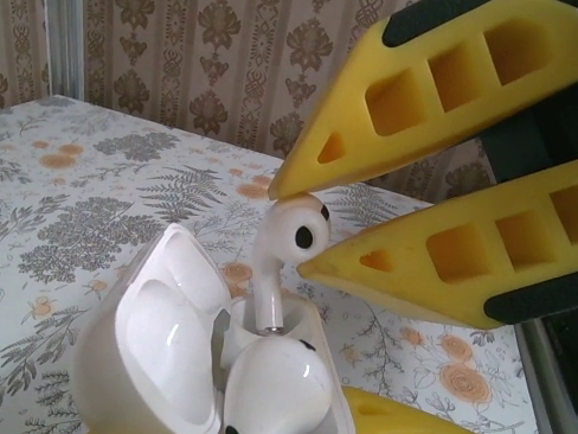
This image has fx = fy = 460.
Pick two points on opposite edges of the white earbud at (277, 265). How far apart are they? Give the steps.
True size ~ 2.8 cm
Edge pixels: (253, 310), (314, 197)
Size in the image = sqrt((314 - 253)**2 + (310 - 197)**2) = 128 px
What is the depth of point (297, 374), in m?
0.061
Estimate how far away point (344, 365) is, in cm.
35.2
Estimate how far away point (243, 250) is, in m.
0.463
